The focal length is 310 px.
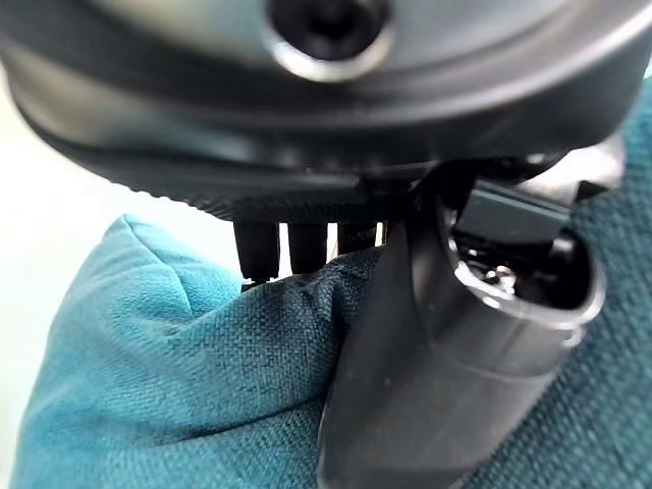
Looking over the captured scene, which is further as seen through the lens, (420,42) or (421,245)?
(421,245)

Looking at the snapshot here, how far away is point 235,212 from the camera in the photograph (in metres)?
0.08

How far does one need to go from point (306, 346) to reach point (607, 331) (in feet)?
0.23

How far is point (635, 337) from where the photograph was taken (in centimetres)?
6.6

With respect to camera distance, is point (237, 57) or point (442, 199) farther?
point (442, 199)

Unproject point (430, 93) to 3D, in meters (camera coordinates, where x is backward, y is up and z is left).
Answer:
(-0.046, 0.024, -0.013)

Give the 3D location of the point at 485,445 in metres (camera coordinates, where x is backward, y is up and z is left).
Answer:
(-0.071, -0.044, -0.033)

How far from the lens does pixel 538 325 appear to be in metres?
0.05

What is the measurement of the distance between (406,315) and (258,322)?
38 mm

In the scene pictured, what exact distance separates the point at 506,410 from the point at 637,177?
5.8cm

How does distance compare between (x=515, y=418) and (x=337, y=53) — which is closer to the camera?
(x=337, y=53)

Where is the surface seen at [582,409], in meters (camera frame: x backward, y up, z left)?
(-0.070, -0.035, -0.055)

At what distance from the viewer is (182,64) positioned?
0.04 m

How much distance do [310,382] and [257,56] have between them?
0.07 metres

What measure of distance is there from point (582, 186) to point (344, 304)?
59 mm

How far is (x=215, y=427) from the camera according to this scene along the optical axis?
75mm

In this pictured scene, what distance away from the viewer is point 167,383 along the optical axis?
7.6 centimetres

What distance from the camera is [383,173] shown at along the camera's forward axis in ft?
0.20

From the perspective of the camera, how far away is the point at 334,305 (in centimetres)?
8.3

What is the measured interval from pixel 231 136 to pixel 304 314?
47 millimetres

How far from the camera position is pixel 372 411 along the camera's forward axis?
7.6cm
